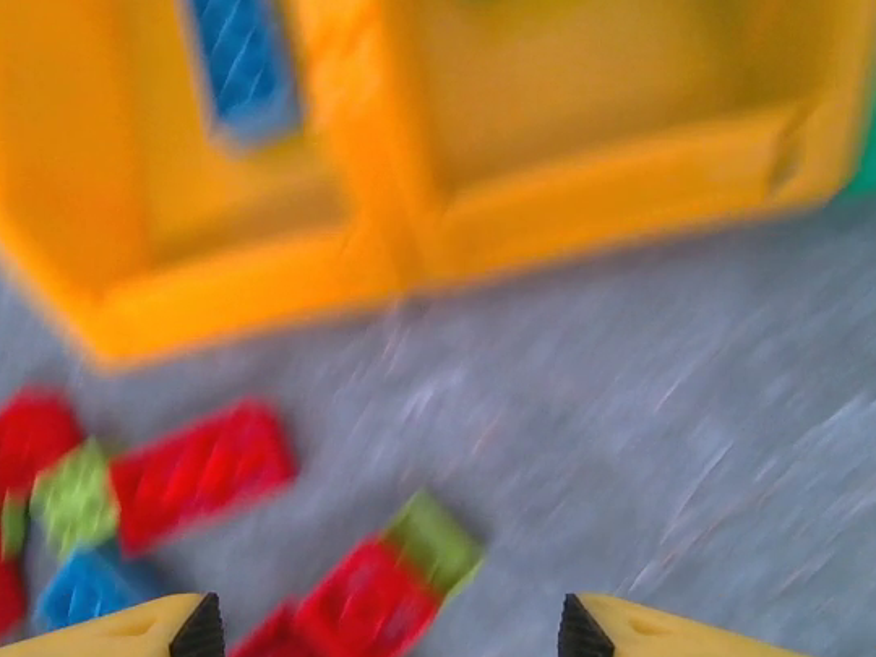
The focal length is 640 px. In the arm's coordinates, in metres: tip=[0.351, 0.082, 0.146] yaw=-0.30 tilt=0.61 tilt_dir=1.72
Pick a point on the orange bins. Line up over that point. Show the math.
Orange bins: pixel (253, 276)
Where the gripper would land: (500, 518)
Error right in the image ≈ -0.070 m
Error up in the image ≈ 0.078 m
Image right, in the arm's axes = (cos(yaw), sin(yaw)) = (cos(-0.30), sin(-0.30)) = (0.955, -0.296)
Image up, in the arm's axes = (-sin(yaw), cos(yaw)) = (0.296, 0.955)
Move = error right · image right + error up · image up = -0.070 · (0.955, -0.296) + 0.078 · (0.296, 0.955) = (-0.044, 0.095) m
Goal = tip + move = (0.351, 0.082) + (-0.044, 0.095) = (0.307, 0.177) m
Distance to move = √((-0.044)² + 0.095²) = 0.105 m
Already lined up (within 0.02 m)? 0.105 ≥ 0.02, so no
